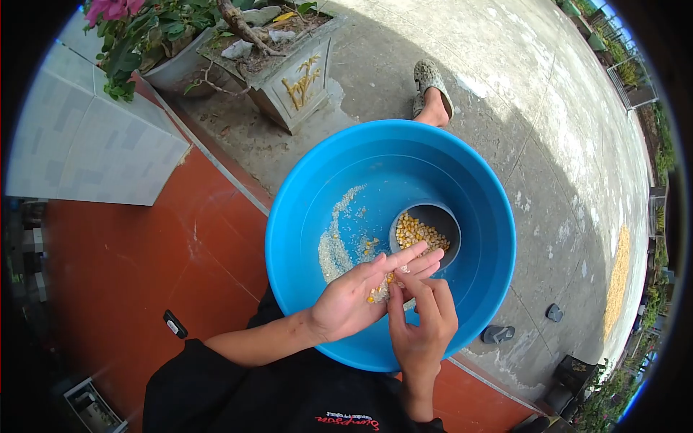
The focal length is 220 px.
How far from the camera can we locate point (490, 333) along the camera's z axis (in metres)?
0.844

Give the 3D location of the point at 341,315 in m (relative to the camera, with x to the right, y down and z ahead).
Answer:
(-0.003, 0.108, 0.240)

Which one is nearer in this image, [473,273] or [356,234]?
[473,273]

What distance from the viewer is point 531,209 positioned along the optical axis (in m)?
0.876

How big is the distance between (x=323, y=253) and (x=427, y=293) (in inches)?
9.92

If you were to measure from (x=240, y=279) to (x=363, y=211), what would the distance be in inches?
15.46

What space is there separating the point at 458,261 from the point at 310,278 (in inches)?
11.43

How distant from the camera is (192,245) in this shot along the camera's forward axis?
0.549 metres

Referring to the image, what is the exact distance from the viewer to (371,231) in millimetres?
432

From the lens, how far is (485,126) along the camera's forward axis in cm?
85.8

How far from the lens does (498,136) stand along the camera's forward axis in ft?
2.819

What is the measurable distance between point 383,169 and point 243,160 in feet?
2.155

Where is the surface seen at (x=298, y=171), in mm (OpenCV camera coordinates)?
(-67, -74, 318)

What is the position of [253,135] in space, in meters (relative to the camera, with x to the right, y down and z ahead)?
(-0.382, -0.363, 0.829)

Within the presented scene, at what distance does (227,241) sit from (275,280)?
0.319 metres

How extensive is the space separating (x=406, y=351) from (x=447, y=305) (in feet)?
0.246

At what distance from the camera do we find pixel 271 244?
0.320 m

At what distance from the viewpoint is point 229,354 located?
0.268 m

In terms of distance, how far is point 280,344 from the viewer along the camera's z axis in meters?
0.267
